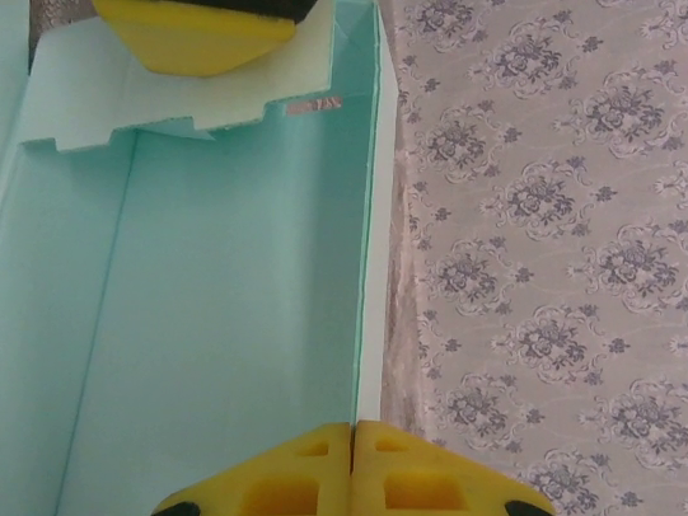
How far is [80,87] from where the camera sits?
0.439ft

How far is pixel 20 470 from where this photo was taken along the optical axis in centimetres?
13.8

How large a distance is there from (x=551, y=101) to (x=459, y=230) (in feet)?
0.413

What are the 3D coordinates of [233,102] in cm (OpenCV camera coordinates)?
(-2.5, -3.5, 11.1)

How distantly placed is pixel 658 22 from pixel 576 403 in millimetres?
289

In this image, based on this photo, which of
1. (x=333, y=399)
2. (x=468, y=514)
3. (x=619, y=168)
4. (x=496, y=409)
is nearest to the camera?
(x=468, y=514)

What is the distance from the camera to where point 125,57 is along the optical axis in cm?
12.8

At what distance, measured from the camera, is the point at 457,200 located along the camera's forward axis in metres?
0.431

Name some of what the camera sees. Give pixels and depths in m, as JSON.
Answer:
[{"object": "box wall", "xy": [218, 299], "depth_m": 0.146}]

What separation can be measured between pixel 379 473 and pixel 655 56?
0.402m

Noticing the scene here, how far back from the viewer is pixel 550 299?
0.394m

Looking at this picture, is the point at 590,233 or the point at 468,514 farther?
the point at 590,233

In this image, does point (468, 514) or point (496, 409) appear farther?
point (496, 409)

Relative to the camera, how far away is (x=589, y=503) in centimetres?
38.0

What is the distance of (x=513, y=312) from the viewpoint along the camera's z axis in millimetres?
409

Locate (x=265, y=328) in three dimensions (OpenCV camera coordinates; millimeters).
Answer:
(-22, 20, 141)

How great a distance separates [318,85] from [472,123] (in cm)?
34.9

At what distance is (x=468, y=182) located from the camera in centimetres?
42.6
